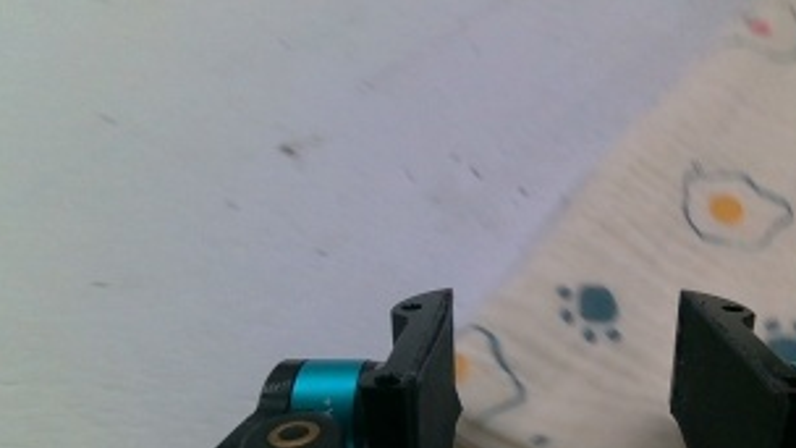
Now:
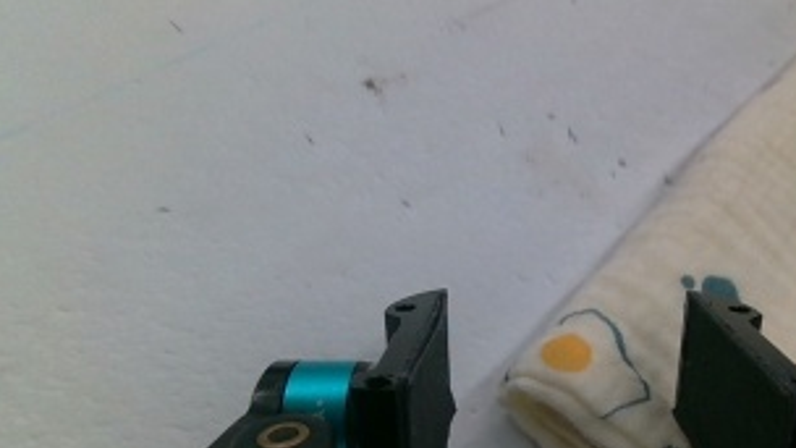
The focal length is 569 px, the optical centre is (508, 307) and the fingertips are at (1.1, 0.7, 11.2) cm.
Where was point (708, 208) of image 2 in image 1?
[584, 225]
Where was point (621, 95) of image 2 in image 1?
[522, 130]
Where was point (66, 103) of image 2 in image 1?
[7, 200]
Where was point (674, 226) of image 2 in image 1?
[552, 244]
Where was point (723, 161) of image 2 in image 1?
[599, 181]
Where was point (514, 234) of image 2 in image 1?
[422, 268]
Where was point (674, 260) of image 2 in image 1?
[551, 274]
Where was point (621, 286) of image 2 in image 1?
[504, 302]
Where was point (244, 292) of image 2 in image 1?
[176, 349]
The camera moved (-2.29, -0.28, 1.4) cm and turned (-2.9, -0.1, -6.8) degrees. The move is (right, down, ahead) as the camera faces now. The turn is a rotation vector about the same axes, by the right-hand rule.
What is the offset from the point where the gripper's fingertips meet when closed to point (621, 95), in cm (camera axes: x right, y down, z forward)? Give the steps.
In image 1: (522, 130)
Lens distortion: small
Corrected for the turn = (522, 130) rotated by (2.9, 0.1, 6.8) degrees = (546, 101)
Parallax in x = 546 - 621 = -75 px
Pixels from centre = 546 - 508 = 38 px
Depth = (focal length * move right - pixels from centre * move ahead) / parallax = (569 * (-2.29) - 38 * 1.4) / (-75) = (-1303.01 - 53.2) / (-75) = -1356.21 / (-75) = 18.1 cm
Right of the camera = (x - centre x) * depth / focal length = (621 - 508) * 18.1 / 569 = 3.6 cm
Down from the camera = (y - centre y) * depth / focal length = (95 - 307) * 18.1 / 569 = -6.7 cm
From the fingertips = (right, down, depth) - fingertips = (3.6, -6.7, 18.1) - (1.1, 0.7, 11.2) = (2.5, -7.4, 6.9) cm
Between the fingers? no
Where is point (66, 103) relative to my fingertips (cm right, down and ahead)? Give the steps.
In image 1: (7, 200)
Lens distortion: small
Corrected for the turn = (7, 200) rotated by (2.9, 0.1, 6.8) degrees = (20, 111)
Parallax in x = 20 - 66 = -46 px
Pixels from centre = 20 - 508 = -488 px
Depth = (focal length * move right - pixels from centre * move ahead) / parallax = (569 * (-2.29) - (-488) * 1.4) / (-46) = (-1303.01 - (-683.2)) / (-46) = -619.81 / (-46) = 13.5 cm
Right of the camera = (x - centre x) * depth / focal length = (66 - 508) * 13.5 / 569 = -10.5 cm
Down from the camera = (y - centre y) * depth / focal length = (103 - 307) * 13.5 / 569 = -4.8 cm
From the fingertips = (right, down, depth) - fingertips = (-10.5, -4.8, 13.5) - (1.1, 0.7, 11.2) = (-11.6, -5.5, 2.3) cm
Between the fingers? no
